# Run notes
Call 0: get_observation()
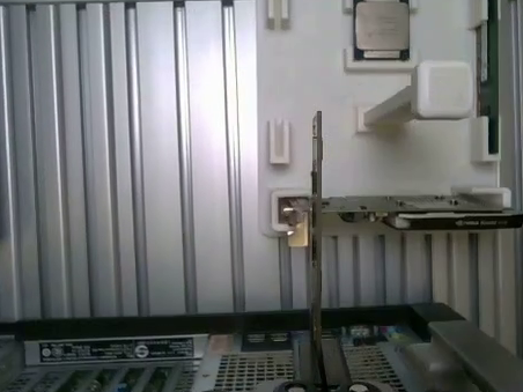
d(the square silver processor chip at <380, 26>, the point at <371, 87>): 2 inches
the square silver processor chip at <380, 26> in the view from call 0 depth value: 14 inches
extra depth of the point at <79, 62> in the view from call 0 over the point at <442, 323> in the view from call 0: 2 inches
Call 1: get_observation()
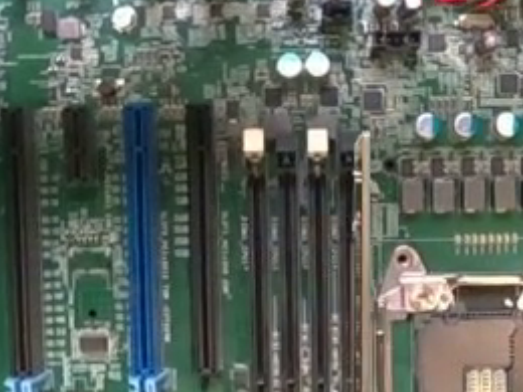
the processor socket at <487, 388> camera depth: 11 inches
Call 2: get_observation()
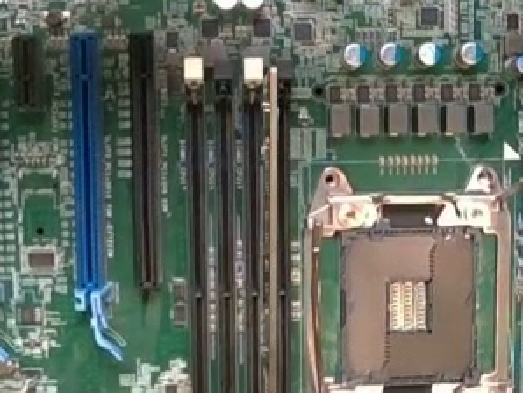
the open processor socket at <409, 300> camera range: 10 inches
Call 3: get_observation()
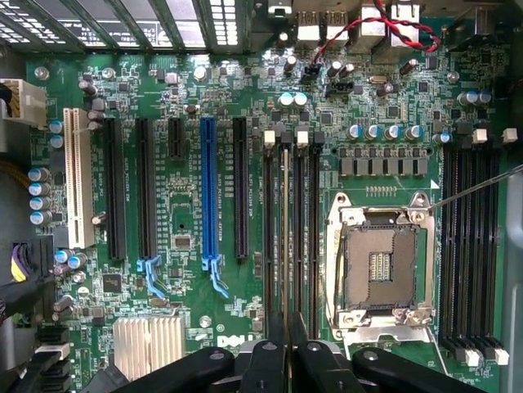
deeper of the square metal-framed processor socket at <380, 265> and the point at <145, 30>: the square metal-framed processor socket at <380, 265>
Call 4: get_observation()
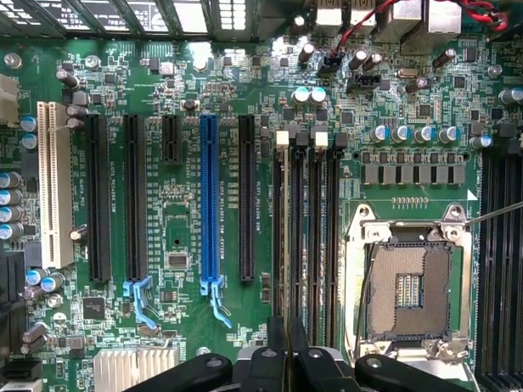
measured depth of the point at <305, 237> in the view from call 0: 14 inches
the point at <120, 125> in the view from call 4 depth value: 7 inches
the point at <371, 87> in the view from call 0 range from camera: 14 inches
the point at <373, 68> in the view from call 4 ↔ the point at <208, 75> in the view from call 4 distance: 4 inches
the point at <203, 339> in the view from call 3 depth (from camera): 9 inches
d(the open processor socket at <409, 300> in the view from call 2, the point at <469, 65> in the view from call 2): 4 inches
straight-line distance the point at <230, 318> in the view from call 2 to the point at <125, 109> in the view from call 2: 3 inches
